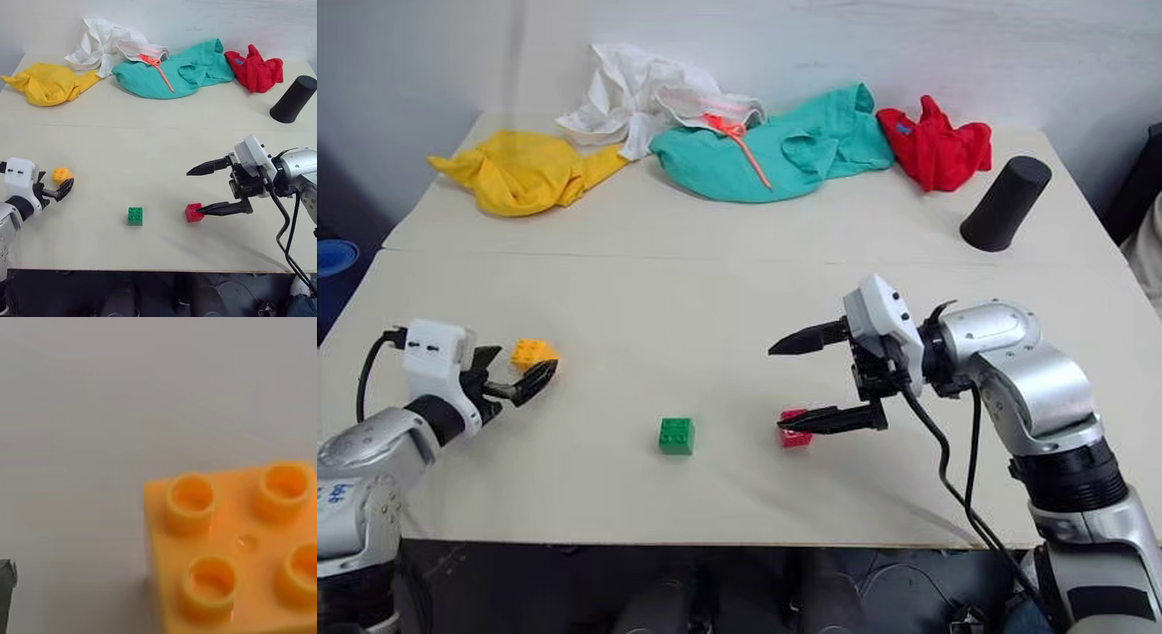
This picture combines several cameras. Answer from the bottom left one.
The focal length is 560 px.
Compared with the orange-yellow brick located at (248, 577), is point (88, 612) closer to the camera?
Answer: no
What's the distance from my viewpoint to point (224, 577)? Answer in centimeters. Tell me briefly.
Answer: Point (224, 577) lies at roughly 8.5 cm from the camera.
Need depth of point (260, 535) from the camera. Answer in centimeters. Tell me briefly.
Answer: The z-distance from the camera to point (260, 535) is 9.1 cm.
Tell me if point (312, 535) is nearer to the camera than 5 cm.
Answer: no
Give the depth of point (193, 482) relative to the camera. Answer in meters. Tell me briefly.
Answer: Point (193, 482) sits 0.094 m from the camera.
